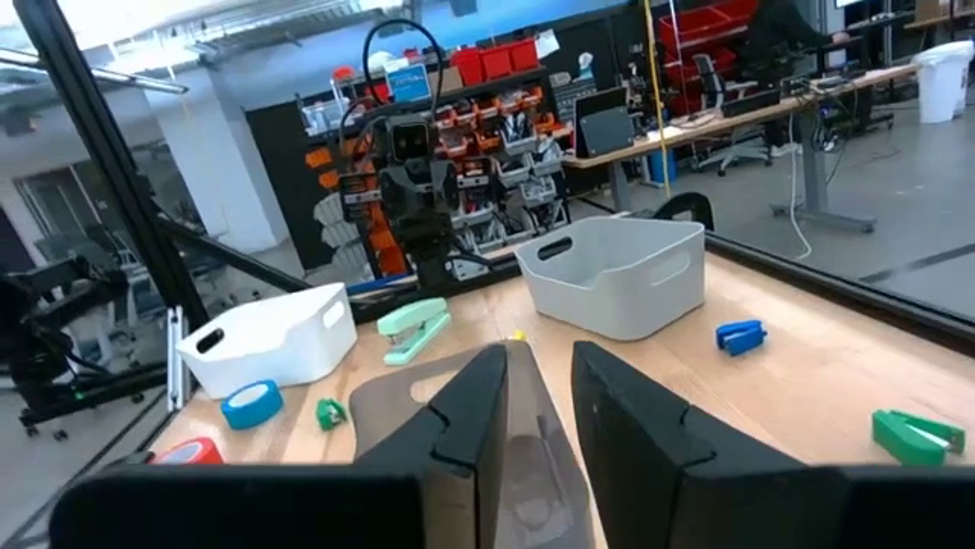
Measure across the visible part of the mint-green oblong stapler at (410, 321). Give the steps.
True size: about 5.6 cm
Opposite edges: (403, 307), (423, 346)
Size in the image = sqrt((423 - 403)^2 + (346 - 307)^2) = 44 px
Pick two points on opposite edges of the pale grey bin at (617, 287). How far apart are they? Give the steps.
True size: about 19.8 cm
Opposite edges: (524, 278), (703, 278)
Size in the image = 703 - 524 = 179 px
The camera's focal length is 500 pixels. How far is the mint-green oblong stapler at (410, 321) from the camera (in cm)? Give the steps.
Distance = focal length * true size / size in the image = 500 * 5.6 / 44 = 63.6 cm
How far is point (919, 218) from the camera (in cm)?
250.5
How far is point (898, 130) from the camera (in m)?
4.07
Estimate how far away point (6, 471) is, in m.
2.70
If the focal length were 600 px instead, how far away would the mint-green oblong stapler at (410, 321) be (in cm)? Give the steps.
Distance = focal length * true size / size in the image = 600 * 5.6 / 44 = 76.4 cm
